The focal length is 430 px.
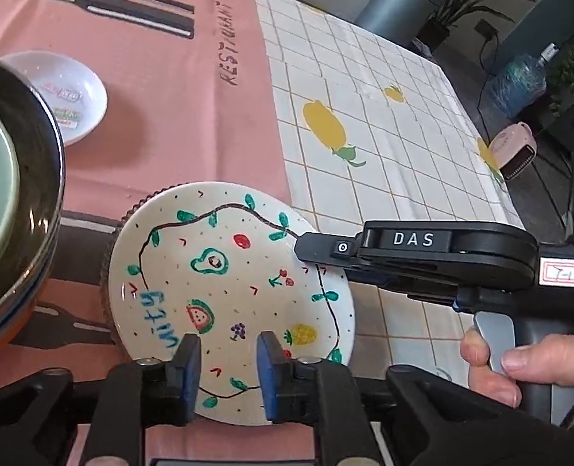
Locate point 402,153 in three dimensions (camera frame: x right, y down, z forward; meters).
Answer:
(0.129, -0.087, 0.459)

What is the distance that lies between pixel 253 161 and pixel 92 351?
19.1cm

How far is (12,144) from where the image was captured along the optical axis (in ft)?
0.41

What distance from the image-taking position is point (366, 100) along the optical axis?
48.2 centimetres

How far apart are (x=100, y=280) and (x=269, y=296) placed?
0.317 feet

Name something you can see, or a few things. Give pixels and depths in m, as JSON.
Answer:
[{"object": "pink cloth", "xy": [169, 87], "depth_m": 0.324}, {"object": "painted plate", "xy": [225, 300], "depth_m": 0.234}, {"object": "small white dish", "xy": [59, 93], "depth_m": 0.259}]

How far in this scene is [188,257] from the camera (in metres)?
0.23

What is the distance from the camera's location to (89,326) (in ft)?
0.65

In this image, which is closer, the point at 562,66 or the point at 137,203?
the point at 137,203

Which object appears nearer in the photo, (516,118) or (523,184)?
(523,184)

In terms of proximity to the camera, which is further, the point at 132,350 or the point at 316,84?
the point at 316,84

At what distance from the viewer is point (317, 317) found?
25.4 cm

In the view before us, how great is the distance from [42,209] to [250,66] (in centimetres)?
31.9

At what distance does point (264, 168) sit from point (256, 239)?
85 millimetres

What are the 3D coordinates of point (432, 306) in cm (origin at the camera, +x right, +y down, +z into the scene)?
(12.5, 6.2, 34.8)

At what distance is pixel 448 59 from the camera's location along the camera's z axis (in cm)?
217.8

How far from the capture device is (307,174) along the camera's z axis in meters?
0.35

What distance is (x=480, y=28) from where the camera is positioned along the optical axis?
7.020ft
